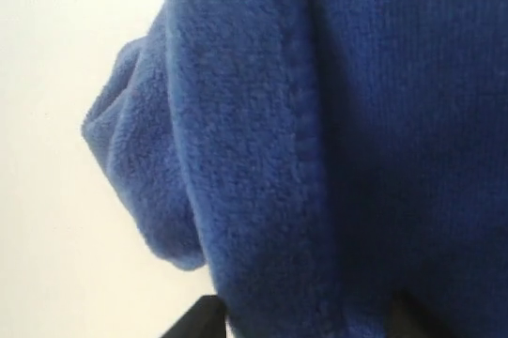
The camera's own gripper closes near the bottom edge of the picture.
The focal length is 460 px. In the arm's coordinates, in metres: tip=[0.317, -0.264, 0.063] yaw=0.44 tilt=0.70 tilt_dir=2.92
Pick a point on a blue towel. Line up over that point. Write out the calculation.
Blue towel: at (345, 154)
Where the gripper would land: (305, 327)
Gap right in the image ≈ 0.014 m
Gap up in the image ≈ 0.044 m
Image right, in the arm's axes = (cos(yaw), sin(yaw)) = (cos(0.44), sin(0.44)) = (0.905, 0.426)
Image up, in the arm's axes = (-sin(yaw), cos(yaw)) = (-0.426, 0.905)
Move = gap right × image right + gap up × image up = 0.014 × (0.905, 0.426) + 0.044 × (-0.426, 0.905) = (-0.006, 0.046) m
Goal = tip + move = (0.317, -0.264) + (-0.006, 0.046) = (0.311, -0.218) m
Length of the move = √((-0.006)² + 0.046²) = 0.046 m
Lined up before the move (within 0.02 m)? 0.046 ≥ 0.02, so no
